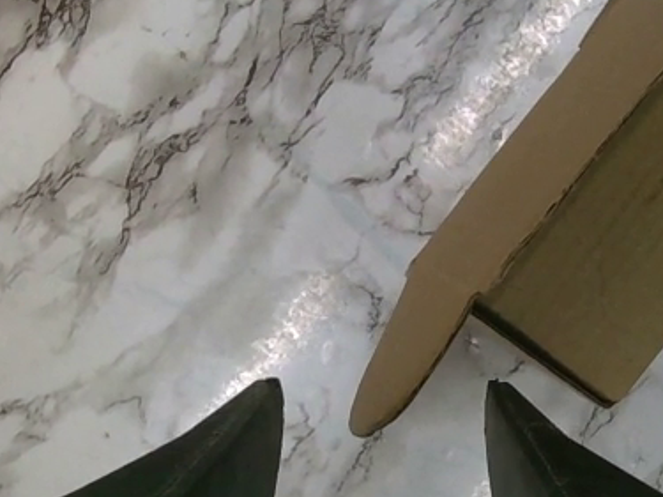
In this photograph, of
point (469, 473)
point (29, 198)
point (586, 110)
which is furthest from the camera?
point (29, 198)

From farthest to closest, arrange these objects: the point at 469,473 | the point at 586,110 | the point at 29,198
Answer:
the point at 29,198
the point at 469,473
the point at 586,110

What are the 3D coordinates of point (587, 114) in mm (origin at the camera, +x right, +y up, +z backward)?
(48, 25, -128)

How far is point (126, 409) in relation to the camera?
0.280 meters

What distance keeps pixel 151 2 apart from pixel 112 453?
17.8 cm

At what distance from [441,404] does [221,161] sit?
12.8 cm

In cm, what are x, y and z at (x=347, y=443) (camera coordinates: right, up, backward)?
(0.6, -7.7, -26.9)

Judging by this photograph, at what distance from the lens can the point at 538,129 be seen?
0.499 ft

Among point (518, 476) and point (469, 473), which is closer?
point (518, 476)

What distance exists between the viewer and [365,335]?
271mm

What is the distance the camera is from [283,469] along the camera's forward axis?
0.890ft

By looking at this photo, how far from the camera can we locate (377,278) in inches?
10.68

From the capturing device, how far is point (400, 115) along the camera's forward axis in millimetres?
274

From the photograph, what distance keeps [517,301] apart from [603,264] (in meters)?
0.023

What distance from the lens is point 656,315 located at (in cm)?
16.0

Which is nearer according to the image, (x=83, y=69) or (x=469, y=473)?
(x=469, y=473)

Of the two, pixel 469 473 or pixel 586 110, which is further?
pixel 469 473

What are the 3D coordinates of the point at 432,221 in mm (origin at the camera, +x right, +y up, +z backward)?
(40, 10, -270)

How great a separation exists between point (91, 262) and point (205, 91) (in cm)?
8.1

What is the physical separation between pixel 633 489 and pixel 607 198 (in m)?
0.095

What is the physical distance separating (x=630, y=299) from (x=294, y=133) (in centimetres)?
15.7

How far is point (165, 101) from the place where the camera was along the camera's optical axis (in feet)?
0.937

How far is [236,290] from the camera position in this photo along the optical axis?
0.278 meters
